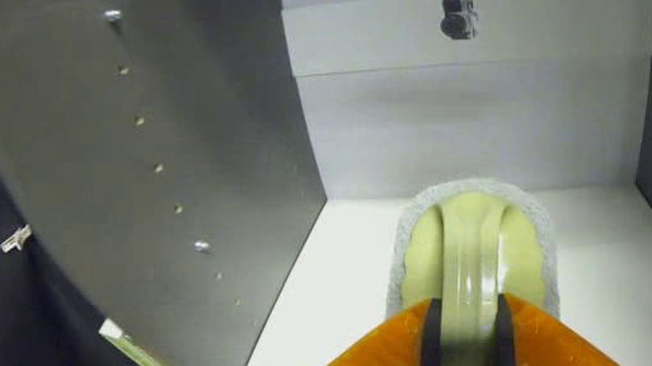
Measured from the camera, the horizontal strip located at column 561, row 26 is 29.5 cm away.
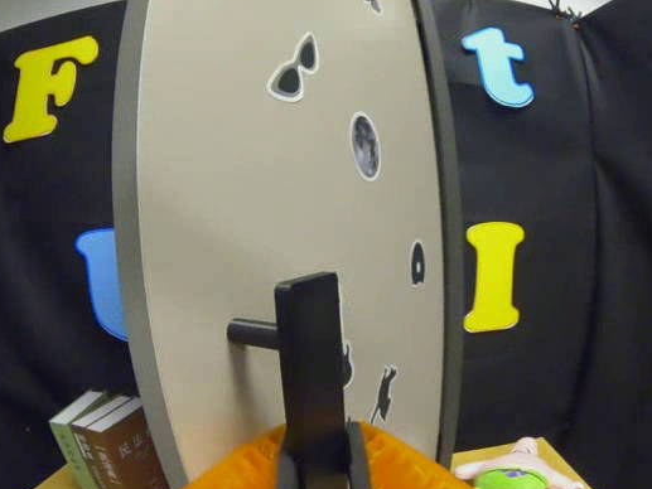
Measured from the camera, the surface at column 563, row 332 is 91.2 cm away.
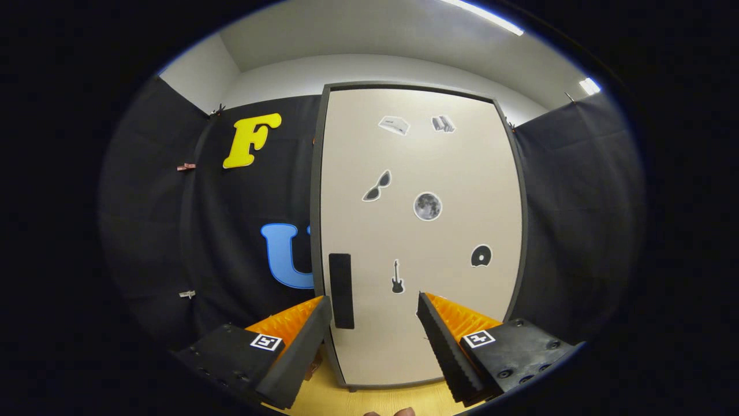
Measured from the camera, the dark vertical handle located at column 341, row 290 is 25.5 cm away.
